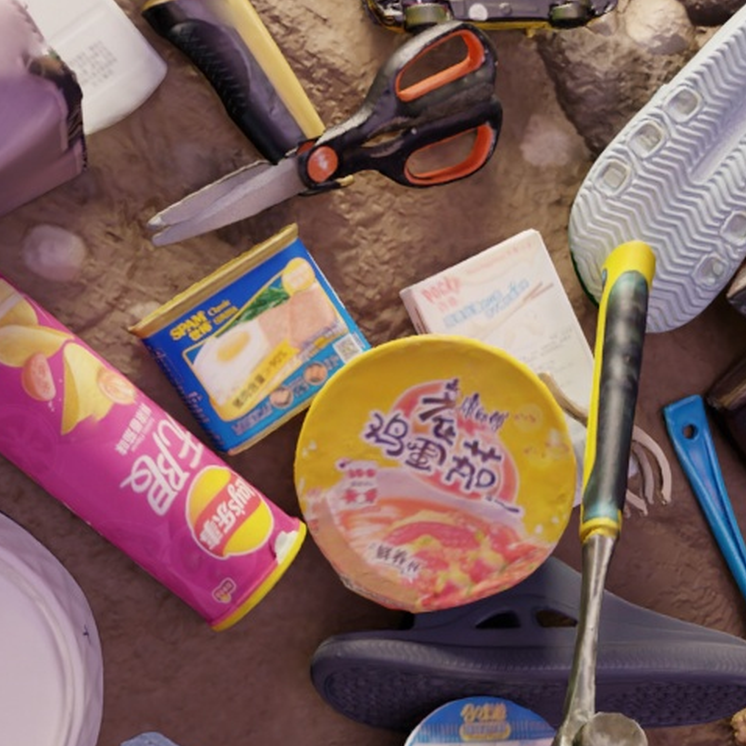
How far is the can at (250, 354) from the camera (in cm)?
76.0
